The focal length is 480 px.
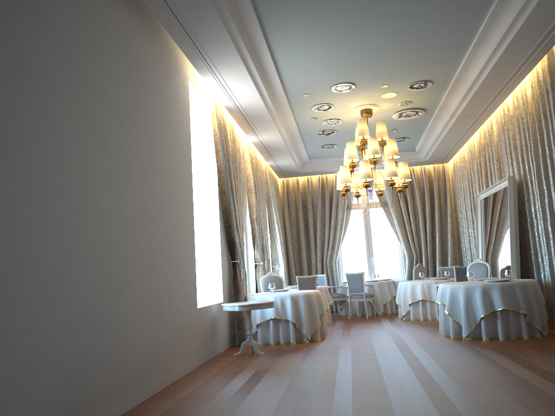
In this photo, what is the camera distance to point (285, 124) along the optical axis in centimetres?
997

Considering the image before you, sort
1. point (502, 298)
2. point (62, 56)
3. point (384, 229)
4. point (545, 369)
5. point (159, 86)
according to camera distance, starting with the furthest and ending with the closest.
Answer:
1. point (384, 229)
2. point (502, 298)
3. point (159, 86)
4. point (545, 369)
5. point (62, 56)

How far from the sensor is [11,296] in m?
3.01

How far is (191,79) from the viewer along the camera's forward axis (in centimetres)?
718

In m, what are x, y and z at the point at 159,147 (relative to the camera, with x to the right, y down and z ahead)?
(-1.40, -0.72, 5.69)

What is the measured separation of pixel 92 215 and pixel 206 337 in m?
3.38

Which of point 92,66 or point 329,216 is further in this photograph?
point 329,216

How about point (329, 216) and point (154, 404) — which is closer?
point (154, 404)

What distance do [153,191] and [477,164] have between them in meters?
8.54

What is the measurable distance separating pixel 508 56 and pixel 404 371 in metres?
4.71

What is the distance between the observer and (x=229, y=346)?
8106 mm

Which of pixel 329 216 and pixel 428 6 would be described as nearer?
pixel 428 6

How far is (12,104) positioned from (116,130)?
1.47 m

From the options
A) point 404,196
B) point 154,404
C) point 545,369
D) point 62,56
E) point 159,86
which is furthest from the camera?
point 404,196

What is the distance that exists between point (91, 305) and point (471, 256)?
1085 centimetres

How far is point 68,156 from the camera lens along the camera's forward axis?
12.4 ft

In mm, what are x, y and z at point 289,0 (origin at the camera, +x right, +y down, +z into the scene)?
(143, -2430, 5620)

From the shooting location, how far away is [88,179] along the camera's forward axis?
4.04 metres

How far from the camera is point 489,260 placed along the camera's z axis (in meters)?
9.81

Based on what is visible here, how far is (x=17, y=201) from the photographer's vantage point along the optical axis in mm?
3140

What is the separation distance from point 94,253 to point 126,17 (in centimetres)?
261

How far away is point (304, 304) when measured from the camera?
818 centimetres

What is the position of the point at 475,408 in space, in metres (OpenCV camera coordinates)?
(1.58, 1.60, 3.83)
